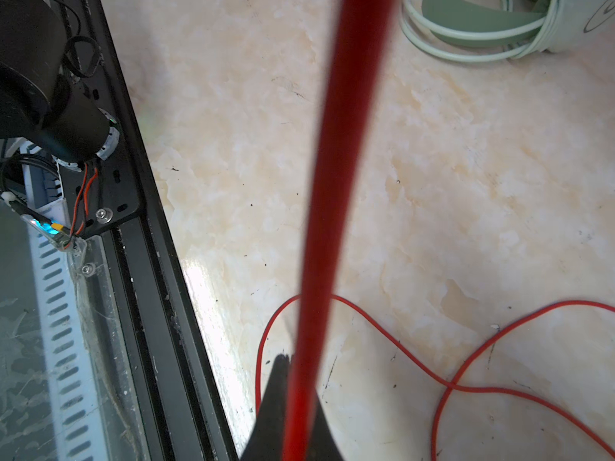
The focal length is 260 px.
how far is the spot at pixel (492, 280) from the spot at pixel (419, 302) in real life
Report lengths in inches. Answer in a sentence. Taking depth into account, the spot at pixel (419, 302) and the spot at pixel (492, 280) are 3 inches apart.
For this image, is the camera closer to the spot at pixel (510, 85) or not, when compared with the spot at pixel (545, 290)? no
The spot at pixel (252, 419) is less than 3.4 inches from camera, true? no
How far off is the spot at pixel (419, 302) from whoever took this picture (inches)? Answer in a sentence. The camera's distance to the spot at pixel (419, 302) comes out to 9 inches.
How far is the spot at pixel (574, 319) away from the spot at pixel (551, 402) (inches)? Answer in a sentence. The straight-line distance between the spot at pixel (574, 319) and the spot at pixel (551, 402) is 3 inches.
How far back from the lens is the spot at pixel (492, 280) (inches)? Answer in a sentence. Along the camera's viewing axis, the spot at pixel (492, 280) is 10 inches out.
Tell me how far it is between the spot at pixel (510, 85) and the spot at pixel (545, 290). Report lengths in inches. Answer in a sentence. As the crow flies, the spot at pixel (510, 85) to the spot at pixel (545, 290) is 8 inches.
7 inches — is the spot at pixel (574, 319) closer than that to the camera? no
